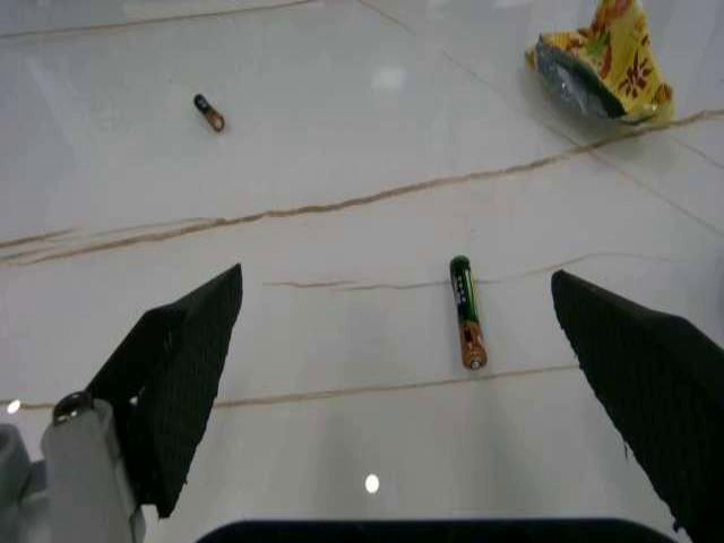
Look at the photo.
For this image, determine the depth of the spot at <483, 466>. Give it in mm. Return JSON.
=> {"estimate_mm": 130}
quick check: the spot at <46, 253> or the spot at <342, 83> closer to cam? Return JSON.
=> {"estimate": "spot at <46, 253>"}
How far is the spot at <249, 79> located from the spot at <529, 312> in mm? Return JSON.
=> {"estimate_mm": 267}
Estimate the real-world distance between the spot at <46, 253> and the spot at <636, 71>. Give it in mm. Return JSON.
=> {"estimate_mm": 357}
